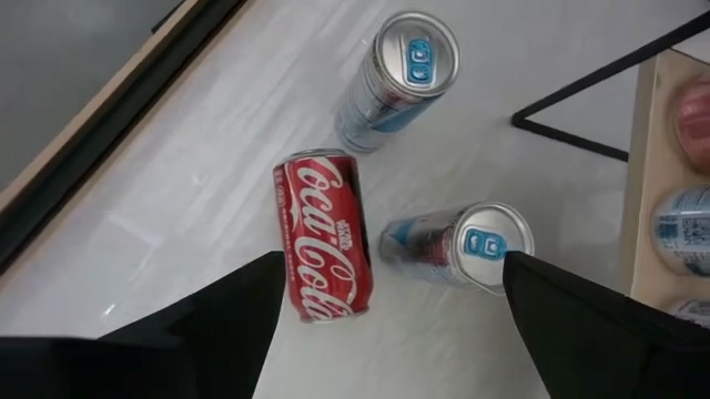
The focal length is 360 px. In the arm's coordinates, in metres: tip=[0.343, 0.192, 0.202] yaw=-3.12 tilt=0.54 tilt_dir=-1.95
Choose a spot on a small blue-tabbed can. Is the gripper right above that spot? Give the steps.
Small blue-tabbed can: at (681, 214)
Going straight down, the gripper lands at: (327, 260)
Gap right in the picture ~ 0.181 m
Gap up in the picture ~ 0.023 m
Picture right, in the arm's axes = (cos(yaw), sin(yaw)) = (cos(-3.12), sin(-3.12)) = (-1.000, -0.022)
Picture up, in the arm's axes = (-sin(yaw), cos(yaw)) = (0.022, -1.000)
Move = gap right * picture right + gap up * picture up = 0.181 * (-1.000, -0.022) + 0.023 * (0.022, -1.000) = (-0.180, -0.027) m
Target = tip + move = (0.343, 0.192) + (-0.180, -0.027) = (0.163, 0.165) m
Length of the move = sqrt((-0.180)**2 + (-0.027)**2) = 0.182 m
Lined up (within 0.02 m)? 0.182 >= 0.02, so no
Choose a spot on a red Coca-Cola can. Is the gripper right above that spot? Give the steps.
Red Coca-Cola can: at (316, 183)
Going straight down, the gripper lands at: (327, 260)
Gap right in the picture ~ -0.008 m
Gap up in the picture ~ 0.052 m
Picture right, in the arm's axes = (cos(yaw), sin(yaw)) = (cos(-3.12), sin(-3.12)) = (-1.000, -0.022)
Picture up, in the arm's axes = (-sin(yaw), cos(yaw)) = (0.022, -1.000)
Move = gap right * picture right + gap up * picture up = -0.008 * (-1.000, -0.022) + 0.052 * (0.022, -1.000) = (0.009, -0.052) m
Target = tip + move = (0.343, 0.192) + (0.009, -0.052) = (0.352, 0.140) m
Length of the move = sqrt(0.009**2 + (-0.052)**2) = 0.053 m
Lined up (within 0.02 m)? 0.053 >= 0.02, so no
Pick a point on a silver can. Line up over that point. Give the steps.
Silver can: at (407, 72)
Going straight down, the gripper lands at: (327, 260)
Gap right in the picture ~ 0.034 m
Gap up in the picture ~ 0.103 m
Picture right, in the arm's axes = (cos(yaw), sin(yaw)) = (cos(-3.12), sin(-3.12)) = (-1.000, -0.022)
Picture up, in the arm's axes = (-sin(yaw), cos(yaw)) = (0.022, -1.000)
Move = gap right * picture right + gap up * picture up = 0.034 * (-1.000, -0.022) + 0.103 * (0.022, -1.000) = (-0.032, -0.104) m
Target = tip + move = (0.343, 0.192) + (-0.032, -0.104) = (0.311, 0.088) m
Length of the move = sqrt((-0.032)**2 + (-0.104)**2) = 0.109 m
Lined up before moving (within 0.02 m)? 0.109 >= 0.02, so no
